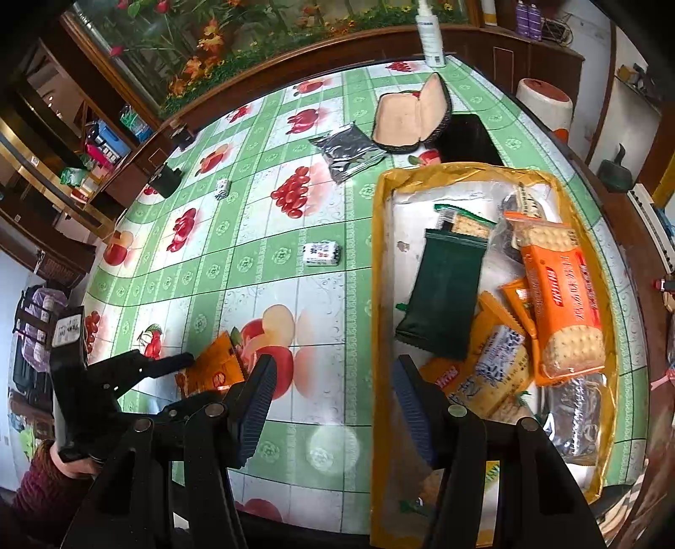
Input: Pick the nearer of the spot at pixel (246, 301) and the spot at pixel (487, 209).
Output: the spot at pixel (487, 209)
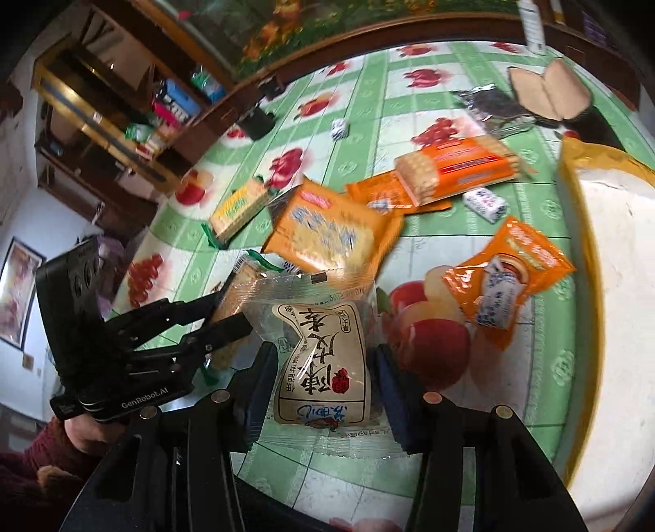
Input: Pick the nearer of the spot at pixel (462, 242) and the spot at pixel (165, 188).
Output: the spot at pixel (462, 242)
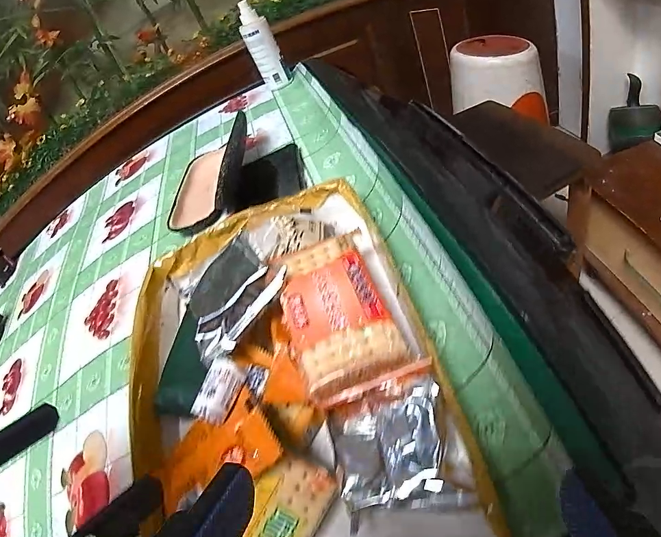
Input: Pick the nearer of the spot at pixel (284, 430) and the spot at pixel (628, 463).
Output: the spot at pixel (628, 463)
